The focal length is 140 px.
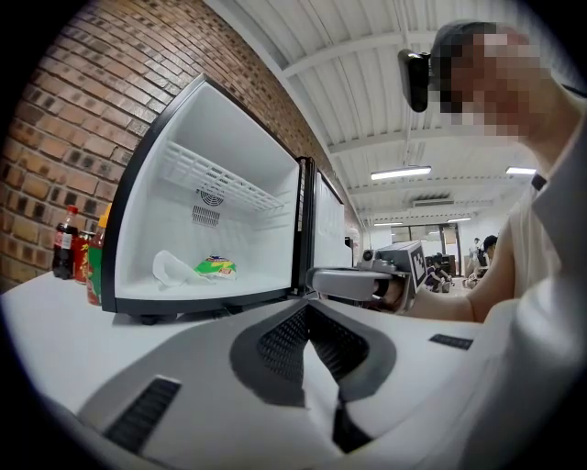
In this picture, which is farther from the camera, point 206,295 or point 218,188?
point 218,188

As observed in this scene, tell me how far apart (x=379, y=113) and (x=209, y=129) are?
2.219m

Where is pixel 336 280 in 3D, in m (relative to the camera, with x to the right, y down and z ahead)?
(0.036, 0.051, 0.141)

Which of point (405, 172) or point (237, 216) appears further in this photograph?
point (405, 172)

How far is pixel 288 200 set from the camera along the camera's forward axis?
1.476ft

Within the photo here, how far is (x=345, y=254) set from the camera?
67.9cm

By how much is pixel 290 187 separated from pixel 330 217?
0.224 meters

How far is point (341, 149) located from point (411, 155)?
1.349m

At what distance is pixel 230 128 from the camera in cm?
29.8

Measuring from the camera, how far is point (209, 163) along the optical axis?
253mm

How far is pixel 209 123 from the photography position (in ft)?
0.871

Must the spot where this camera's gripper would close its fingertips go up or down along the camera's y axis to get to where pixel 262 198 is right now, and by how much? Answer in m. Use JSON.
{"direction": "up", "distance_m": 0.161}

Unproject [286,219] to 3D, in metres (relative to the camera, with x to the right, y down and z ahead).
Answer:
(-0.050, -0.042, 0.436)

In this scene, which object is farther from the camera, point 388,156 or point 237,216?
point 388,156

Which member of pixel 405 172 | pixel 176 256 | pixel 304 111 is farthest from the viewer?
pixel 405 172

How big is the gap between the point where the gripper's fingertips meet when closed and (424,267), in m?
0.189

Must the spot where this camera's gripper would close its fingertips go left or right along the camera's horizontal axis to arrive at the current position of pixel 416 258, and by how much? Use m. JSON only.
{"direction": "right", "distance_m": 0.155}

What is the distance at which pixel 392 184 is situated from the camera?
2837mm

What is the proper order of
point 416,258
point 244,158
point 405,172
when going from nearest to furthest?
1. point 416,258
2. point 244,158
3. point 405,172

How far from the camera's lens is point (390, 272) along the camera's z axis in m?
0.162

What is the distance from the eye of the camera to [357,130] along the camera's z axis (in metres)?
1.804

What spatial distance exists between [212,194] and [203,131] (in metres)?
0.188

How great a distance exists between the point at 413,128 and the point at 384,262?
2.620 meters

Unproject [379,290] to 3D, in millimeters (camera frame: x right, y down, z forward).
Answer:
(100, 75, 159)

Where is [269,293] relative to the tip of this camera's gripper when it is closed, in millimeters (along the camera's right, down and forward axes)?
(-91, 97, 213)

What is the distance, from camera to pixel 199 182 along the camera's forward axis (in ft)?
1.037
